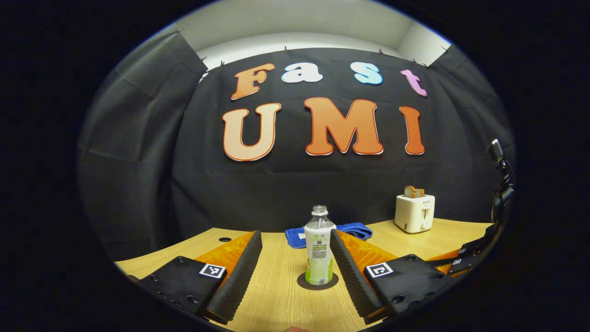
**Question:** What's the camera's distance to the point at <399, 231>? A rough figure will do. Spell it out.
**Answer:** Forty-two centimetres

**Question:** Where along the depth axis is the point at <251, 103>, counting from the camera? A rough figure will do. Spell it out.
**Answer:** Sixty-four centimetres

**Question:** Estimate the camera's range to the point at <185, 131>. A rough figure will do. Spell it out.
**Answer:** Sixty-three centimetres

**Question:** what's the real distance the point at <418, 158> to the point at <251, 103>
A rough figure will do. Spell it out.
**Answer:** Eighty-nine centimetres

